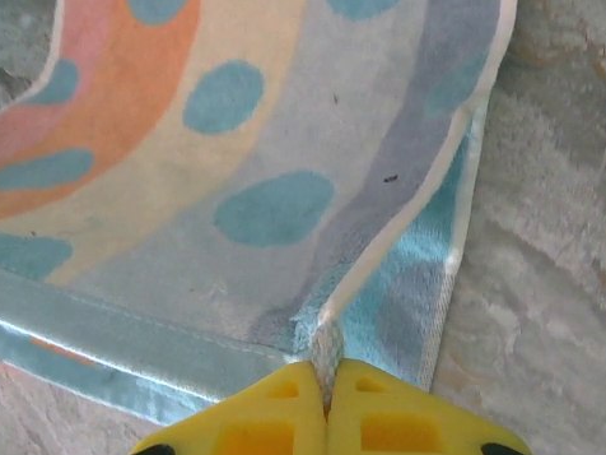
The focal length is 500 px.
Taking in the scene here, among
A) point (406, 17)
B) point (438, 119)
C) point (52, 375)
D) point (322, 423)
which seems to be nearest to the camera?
point (322, 423)

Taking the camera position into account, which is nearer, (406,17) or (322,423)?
(322,423)

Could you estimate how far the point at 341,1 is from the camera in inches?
9.11

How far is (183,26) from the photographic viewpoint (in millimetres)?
264

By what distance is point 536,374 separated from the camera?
18.6 centimetres

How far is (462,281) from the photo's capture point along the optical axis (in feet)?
0.659

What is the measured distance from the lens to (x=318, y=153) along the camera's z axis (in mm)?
218

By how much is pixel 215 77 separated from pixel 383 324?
147mm

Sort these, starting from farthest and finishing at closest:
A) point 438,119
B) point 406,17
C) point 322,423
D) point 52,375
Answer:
point 52,375 → point 406,17 → point 438,119 → point 322,423

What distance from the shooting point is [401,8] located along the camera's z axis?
21.9 cm

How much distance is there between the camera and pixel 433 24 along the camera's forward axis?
21.1cm

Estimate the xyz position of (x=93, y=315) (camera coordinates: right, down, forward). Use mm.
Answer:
(-54, 23, 131)

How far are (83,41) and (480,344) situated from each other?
0.270 m

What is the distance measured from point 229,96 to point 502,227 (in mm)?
142

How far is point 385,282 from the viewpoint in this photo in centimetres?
20.4

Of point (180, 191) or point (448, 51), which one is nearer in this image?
point (448, 51)

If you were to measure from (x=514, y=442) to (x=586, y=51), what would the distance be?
18.7 centimetres

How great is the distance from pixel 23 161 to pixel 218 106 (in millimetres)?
99

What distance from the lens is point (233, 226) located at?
0.695ft

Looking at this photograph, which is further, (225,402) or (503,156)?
(503,156)

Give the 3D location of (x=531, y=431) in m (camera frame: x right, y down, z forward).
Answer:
(0.085, 0.075, 0.184)

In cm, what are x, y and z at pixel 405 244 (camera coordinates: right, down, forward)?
(4.2, 0.7, 20.2)

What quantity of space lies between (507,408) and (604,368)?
3.8 centimetres
